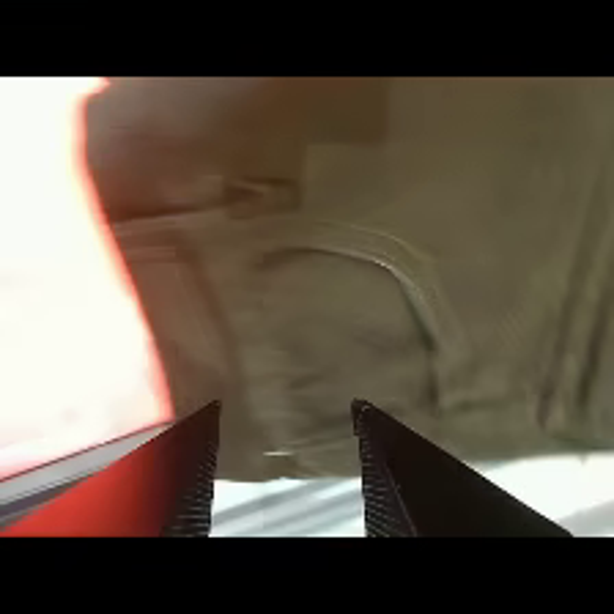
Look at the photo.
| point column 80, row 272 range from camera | 268 mm |
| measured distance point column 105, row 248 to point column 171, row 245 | 26 mm |
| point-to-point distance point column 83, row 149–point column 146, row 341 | 85 mm |
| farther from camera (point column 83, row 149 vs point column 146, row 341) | point column 146, row 341 |
